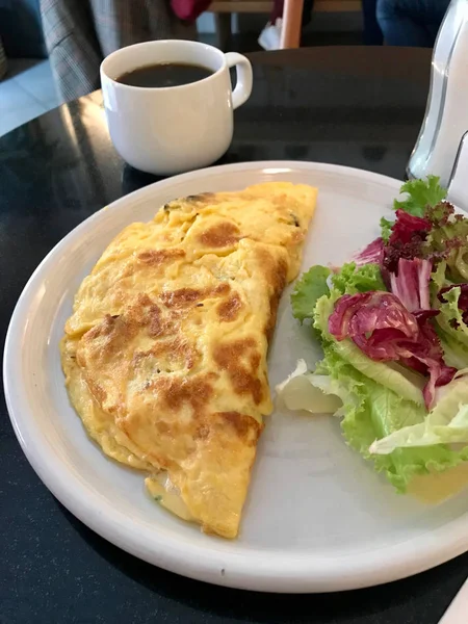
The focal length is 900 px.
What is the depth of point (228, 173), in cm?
60.7
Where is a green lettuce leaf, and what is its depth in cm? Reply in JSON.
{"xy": [382, 422], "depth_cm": 45.6}
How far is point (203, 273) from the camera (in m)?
0.528
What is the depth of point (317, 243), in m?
0.570
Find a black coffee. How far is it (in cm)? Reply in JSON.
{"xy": [164, 75], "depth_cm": 61.5}
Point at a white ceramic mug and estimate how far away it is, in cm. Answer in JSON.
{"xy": [173, 108], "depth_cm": 57.9}
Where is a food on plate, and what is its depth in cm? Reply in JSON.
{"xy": [186, 342], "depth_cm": 48.7}
